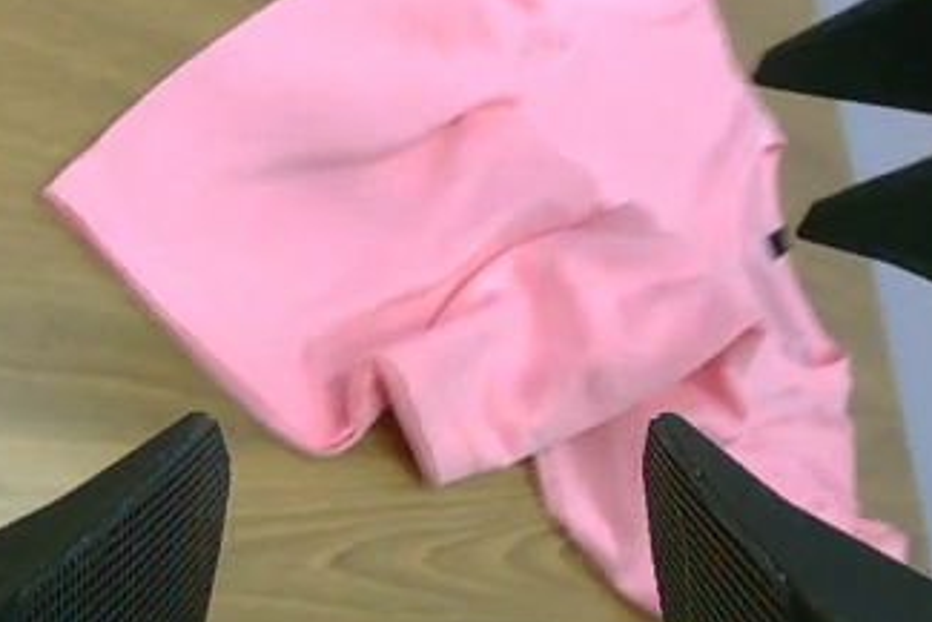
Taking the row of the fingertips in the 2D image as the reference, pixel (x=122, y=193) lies above it.
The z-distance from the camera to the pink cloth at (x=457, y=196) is 17.6 inches.
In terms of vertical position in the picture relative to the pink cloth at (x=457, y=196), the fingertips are further down.
